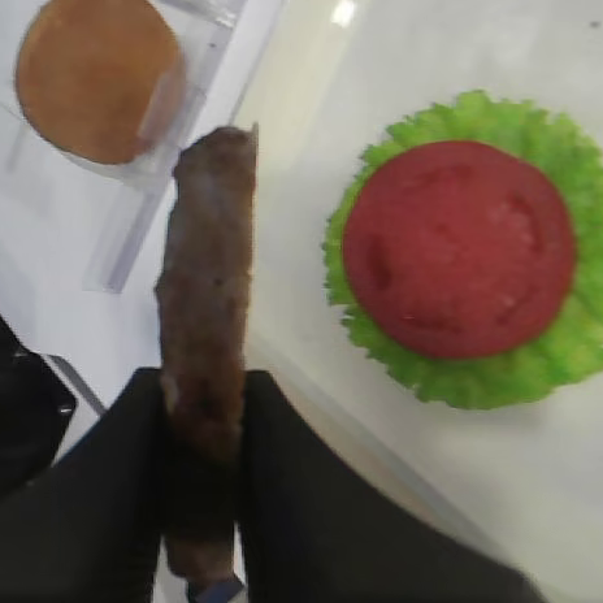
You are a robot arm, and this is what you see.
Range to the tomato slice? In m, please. Approx. 0.235m
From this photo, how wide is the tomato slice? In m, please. Approx. 0.083m
